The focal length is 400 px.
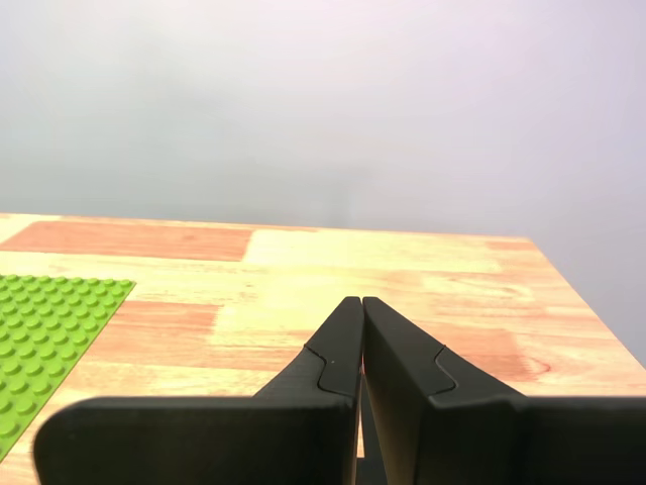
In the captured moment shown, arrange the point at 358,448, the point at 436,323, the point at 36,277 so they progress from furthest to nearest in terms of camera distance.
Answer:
the point at 36,277 → the point at 436,323 → the point at 358,448

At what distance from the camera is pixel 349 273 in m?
0.43

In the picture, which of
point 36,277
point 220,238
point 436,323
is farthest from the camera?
point 220,238

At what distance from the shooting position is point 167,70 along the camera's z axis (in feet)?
3.00

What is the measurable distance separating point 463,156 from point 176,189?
0.75 m

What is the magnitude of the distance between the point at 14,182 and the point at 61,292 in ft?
3.00

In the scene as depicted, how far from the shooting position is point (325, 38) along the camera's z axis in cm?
87.4

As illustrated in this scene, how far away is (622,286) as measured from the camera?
115.3cm

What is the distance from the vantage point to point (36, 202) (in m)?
1.09

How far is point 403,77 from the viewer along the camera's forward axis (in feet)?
2.98

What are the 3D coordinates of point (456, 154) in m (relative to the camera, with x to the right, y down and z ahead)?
(0.316, -0.220, 0.989)

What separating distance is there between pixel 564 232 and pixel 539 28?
1.724 ft

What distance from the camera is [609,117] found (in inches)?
36.60

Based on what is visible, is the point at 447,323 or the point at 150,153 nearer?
the point at 447,323

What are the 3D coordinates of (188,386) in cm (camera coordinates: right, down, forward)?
(-10.5, 10.7, 29.4)

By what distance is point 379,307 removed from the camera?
0.322 ft

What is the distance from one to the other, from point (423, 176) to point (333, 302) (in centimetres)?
71.2

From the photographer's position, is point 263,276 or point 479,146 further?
point 479,146

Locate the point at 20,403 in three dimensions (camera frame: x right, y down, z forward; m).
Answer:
(-0.212, 0.111, 0.272)

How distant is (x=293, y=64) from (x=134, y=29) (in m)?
0.36

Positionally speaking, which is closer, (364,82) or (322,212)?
(364,82)

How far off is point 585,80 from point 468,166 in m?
0.31

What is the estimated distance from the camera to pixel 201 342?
335 mm
